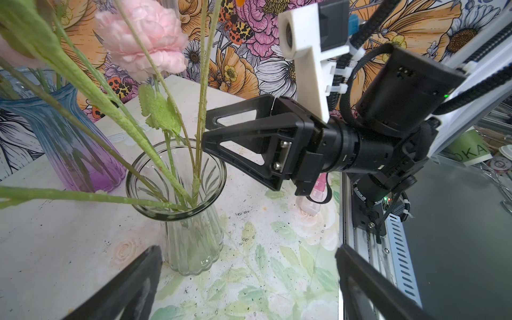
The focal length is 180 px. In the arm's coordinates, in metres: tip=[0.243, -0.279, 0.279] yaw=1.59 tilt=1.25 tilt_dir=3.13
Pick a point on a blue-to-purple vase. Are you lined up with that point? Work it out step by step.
Blue-to-purple vase: at (69, 144)
Going straight down, the gripper lands at: (231, 315)
Offset right in the image ≈ -0.285 m
Offset up in the image ≈ 0.195 m
Image right, in the arm's axes = (cos(yaw), sin(yaw)) = (cos(1.59), sin(1.59)) = (-0.019, 1.000)
Image up, in the arm's axes = (-sin(yaw), cos(yaw)) = (-1.000, -0.019)
Move = offset right · image right + offset up · image up = -0.285 · (-0.019, 1.000) + 0.195 · (-1.000, -0.019) = (-0.190, -0.289) m
Target = tip + move = (0.243, -0.279) + (-0.190, -0.289) = (0.053, -0.568) m
Distance to move = √((-0.190)² + (-0.289)²) = 0.346 m
Lined up (within 0.02 m)? 0.346 ≥ 0.02, so no
